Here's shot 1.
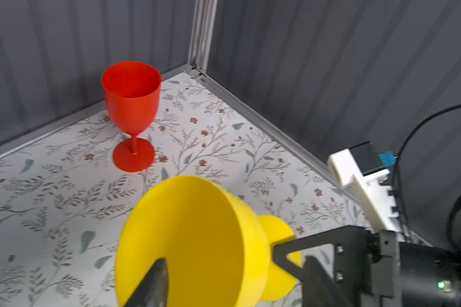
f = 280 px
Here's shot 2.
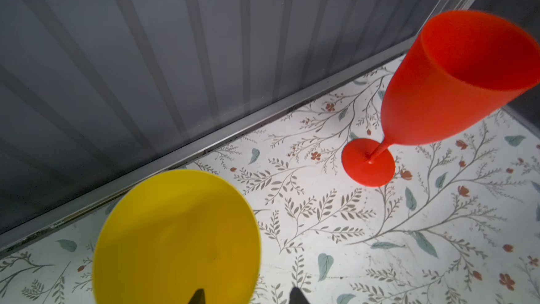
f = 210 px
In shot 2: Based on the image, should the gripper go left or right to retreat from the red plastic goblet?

Left.

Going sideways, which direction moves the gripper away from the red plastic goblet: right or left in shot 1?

Right.

